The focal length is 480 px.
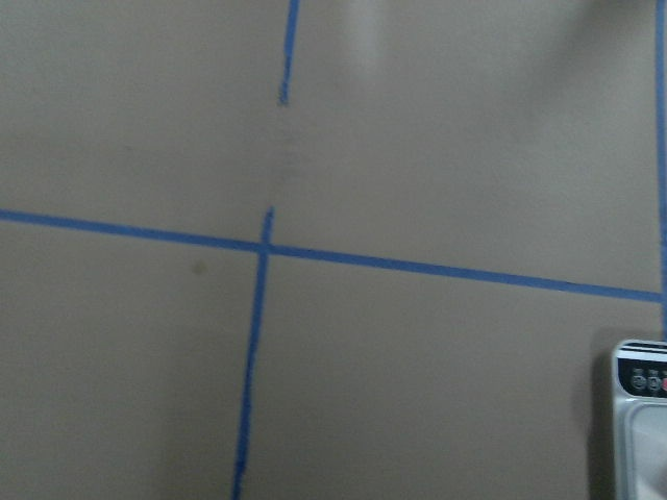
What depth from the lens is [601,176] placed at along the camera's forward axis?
0.492m

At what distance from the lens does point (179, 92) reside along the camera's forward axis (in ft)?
1.562

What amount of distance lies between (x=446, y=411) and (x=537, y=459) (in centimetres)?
9.4

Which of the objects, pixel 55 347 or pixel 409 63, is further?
pixel 409 63

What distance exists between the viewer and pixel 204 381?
0.438m

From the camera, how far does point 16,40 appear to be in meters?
0.472

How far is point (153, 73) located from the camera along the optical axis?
0.477 metres

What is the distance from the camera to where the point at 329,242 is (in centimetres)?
46.3

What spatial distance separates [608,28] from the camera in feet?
1.699

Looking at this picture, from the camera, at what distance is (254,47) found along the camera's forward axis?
19.18 inches

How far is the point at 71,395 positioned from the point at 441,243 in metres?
0.366

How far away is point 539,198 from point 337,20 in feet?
0.896

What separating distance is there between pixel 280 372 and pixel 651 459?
1.094ft

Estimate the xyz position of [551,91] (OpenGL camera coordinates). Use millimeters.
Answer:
(226, 168, -502)

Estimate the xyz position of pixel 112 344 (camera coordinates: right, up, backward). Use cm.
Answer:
(-20.0, -8.3, -43.8)

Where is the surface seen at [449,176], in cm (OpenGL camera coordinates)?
(11.5, 7.6, -48.0)

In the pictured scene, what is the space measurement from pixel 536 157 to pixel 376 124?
0.540ft

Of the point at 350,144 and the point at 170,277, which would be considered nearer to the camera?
the point at 170,277

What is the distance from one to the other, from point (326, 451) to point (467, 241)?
0.236m

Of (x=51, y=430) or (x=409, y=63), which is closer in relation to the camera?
(x=51, y=430)

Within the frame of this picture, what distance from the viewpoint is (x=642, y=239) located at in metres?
0.484
